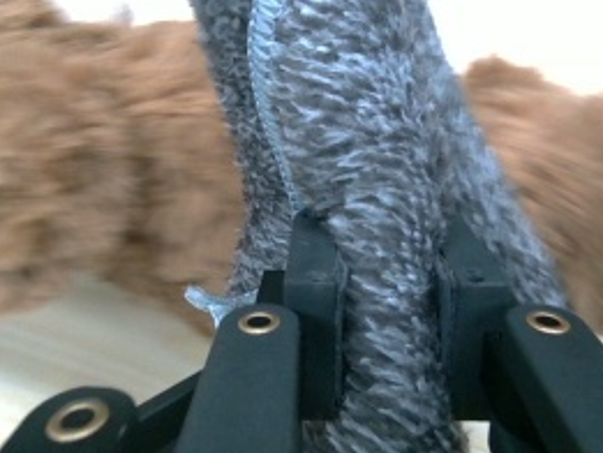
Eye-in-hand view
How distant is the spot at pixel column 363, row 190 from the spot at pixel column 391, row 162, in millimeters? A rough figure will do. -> 7 millimeters
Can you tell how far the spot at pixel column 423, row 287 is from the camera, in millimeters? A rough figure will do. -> 83 millimeters
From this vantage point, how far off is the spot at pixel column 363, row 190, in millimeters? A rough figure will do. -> 85 millimeters
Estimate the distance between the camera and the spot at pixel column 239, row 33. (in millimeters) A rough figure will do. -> 86 millimeters
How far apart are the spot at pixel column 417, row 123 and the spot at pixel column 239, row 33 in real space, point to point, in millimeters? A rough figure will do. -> 34 millimeters
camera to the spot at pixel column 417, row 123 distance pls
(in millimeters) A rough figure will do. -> 86 millimeters
